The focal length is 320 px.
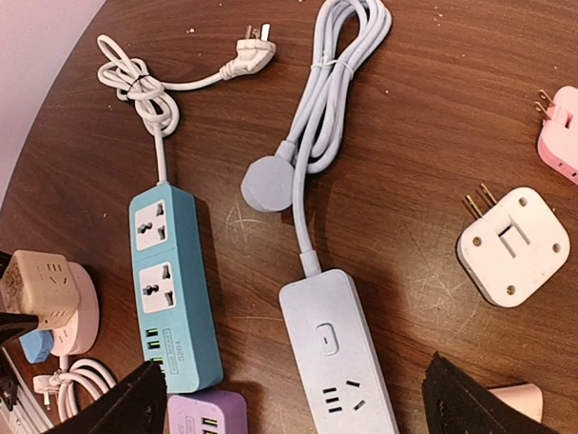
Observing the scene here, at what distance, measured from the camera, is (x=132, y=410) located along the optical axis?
70 mm

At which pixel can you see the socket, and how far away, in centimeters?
[81,318], 25.2 centimeters

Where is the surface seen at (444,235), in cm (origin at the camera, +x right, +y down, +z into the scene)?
(9.9, 1.2, 18.9)

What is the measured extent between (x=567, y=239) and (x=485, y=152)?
0.265ft

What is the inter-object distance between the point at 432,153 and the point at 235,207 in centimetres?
15.1

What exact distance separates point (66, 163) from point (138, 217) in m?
0.233

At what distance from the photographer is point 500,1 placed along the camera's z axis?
206 mm

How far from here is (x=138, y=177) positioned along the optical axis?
29.7 centimetres

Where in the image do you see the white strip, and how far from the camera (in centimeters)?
[337, 365], 16.6 centimeters

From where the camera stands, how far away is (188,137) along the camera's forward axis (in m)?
0.285

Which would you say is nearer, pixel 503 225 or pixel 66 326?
pixel 503 225

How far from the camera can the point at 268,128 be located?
0.254 m

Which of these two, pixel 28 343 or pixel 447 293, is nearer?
pixel 447 293

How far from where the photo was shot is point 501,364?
0.155 m

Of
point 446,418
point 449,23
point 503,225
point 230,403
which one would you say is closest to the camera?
point 446,418

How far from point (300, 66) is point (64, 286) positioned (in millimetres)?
287

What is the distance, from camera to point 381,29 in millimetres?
229

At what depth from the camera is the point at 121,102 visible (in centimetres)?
34.6

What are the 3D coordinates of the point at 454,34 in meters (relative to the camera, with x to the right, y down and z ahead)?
(0.139, -0.152, 0.216)
